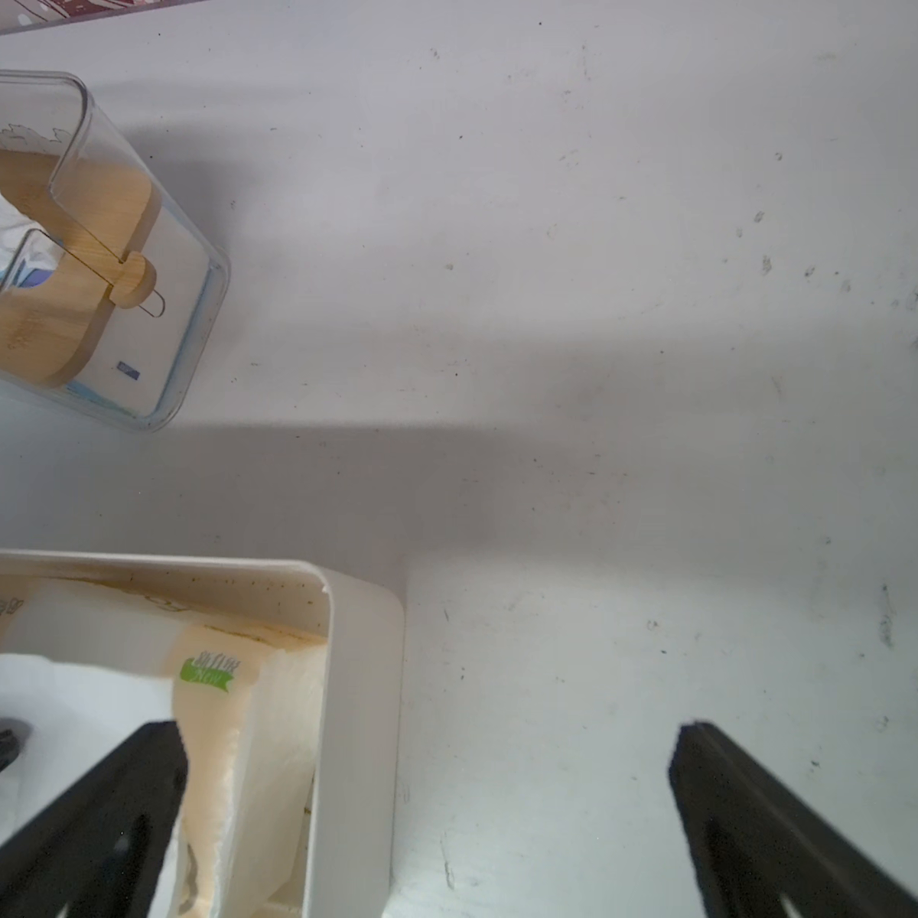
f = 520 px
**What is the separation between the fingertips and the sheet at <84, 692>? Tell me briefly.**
From the end effector fingertips to the sheet at <84, 692> it is 12.2 centimeters.

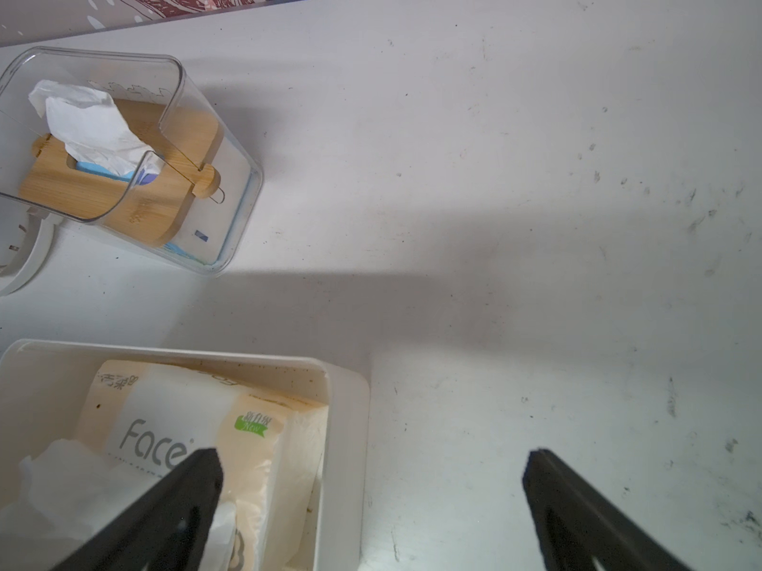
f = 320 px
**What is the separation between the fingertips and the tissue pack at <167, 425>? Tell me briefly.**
From the end effector fingertips to the tissue pack at <167, 425> it is 14.4 centimeters.

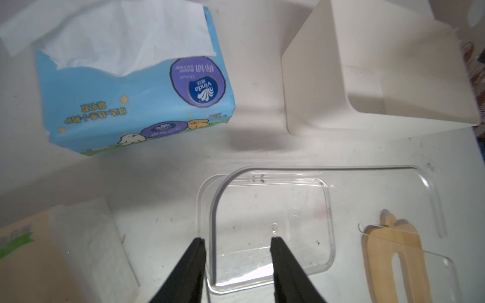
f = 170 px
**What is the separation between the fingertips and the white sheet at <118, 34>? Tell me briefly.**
From the end effector fingertips to the white sheet at <118, 34> it is 15.9 centimeters.

